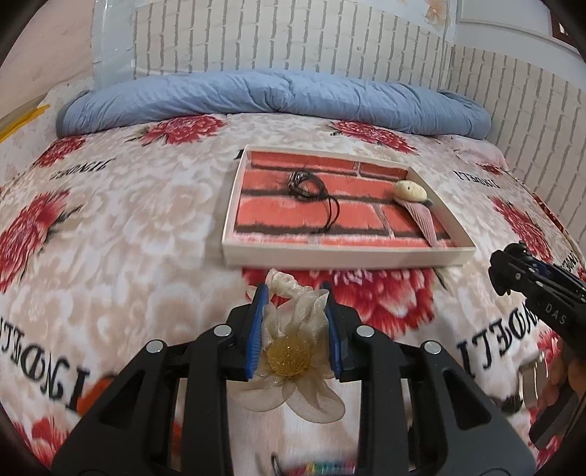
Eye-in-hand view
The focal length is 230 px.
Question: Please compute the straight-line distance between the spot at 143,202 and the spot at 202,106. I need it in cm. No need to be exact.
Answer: 51 cm

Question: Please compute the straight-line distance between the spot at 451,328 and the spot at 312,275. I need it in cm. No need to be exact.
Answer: 17 cm

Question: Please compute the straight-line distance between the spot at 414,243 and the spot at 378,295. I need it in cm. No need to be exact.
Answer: 11 cm

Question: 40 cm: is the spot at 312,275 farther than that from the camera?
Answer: no

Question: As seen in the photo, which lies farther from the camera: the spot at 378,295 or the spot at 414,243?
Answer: the spot at 414,243

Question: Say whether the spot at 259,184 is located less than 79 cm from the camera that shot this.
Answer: yes

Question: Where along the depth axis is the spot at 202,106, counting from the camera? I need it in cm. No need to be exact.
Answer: 62 cm

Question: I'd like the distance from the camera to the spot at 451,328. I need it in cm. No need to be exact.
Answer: 19 cm

